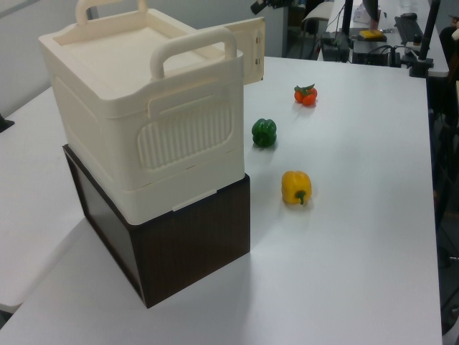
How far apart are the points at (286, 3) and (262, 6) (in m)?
0.06
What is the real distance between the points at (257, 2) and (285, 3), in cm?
7.7
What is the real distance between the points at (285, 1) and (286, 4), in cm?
0.9
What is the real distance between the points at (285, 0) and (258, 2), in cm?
7.3
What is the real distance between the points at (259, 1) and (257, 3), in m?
0.009
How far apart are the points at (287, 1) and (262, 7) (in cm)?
6.8
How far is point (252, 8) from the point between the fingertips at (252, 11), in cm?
0.7
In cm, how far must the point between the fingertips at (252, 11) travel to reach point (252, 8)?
0.8
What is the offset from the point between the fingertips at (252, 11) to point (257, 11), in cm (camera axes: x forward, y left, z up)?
-0.9, -1.1, -0.3
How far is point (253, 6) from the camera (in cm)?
111.0
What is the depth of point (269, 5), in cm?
110.9
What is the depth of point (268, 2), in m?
1.10
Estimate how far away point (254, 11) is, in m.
1.12
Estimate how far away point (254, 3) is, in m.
1.11
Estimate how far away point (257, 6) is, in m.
1.11
